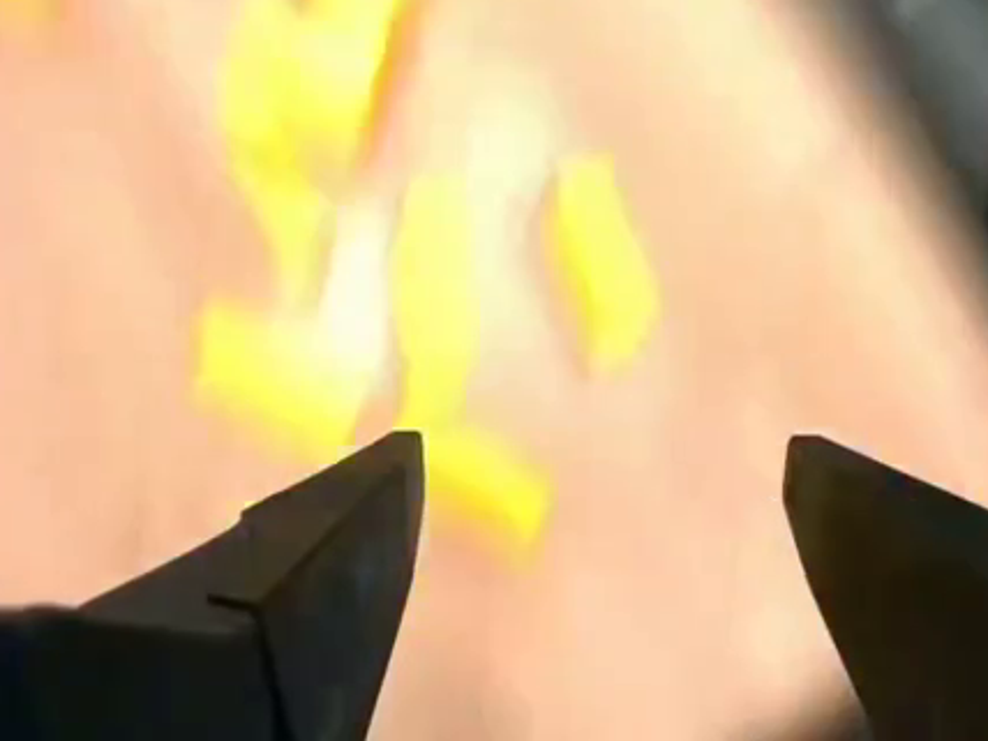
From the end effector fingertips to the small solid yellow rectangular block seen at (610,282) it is 25.1 cm.
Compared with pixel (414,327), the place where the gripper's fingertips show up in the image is lower.
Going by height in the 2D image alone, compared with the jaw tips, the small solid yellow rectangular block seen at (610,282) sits higher.
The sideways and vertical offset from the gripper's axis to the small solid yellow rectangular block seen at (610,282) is 2.1 cm to the right and 4.8 cm down.
